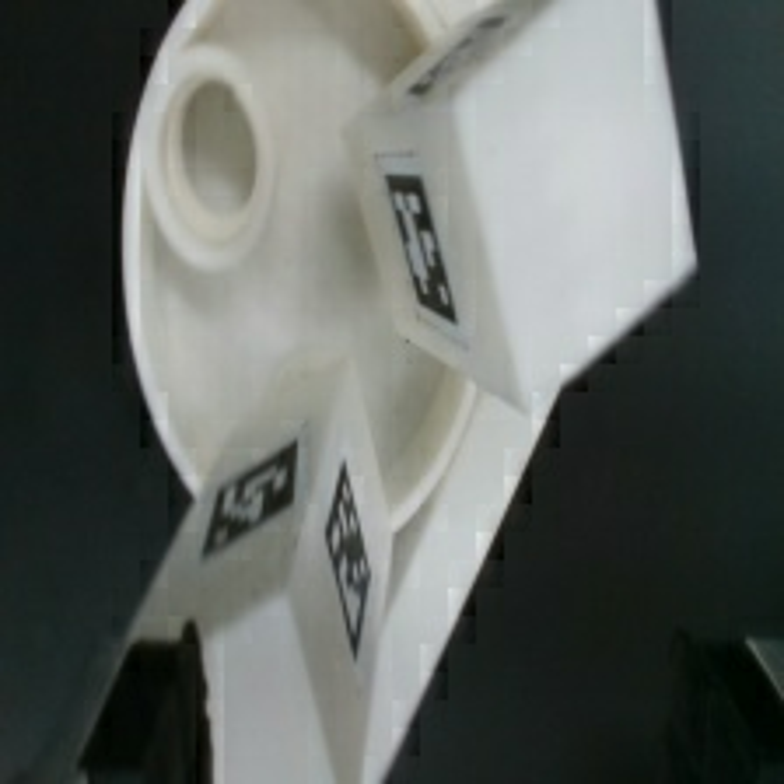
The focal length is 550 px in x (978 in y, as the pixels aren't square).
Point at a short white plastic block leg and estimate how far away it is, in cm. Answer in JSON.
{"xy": [523, 194], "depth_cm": 9.5}
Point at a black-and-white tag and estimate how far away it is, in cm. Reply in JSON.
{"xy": [250, 498], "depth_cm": 12.2}
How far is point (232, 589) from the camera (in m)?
0.101
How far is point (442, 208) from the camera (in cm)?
10.7
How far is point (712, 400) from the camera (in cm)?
22.2
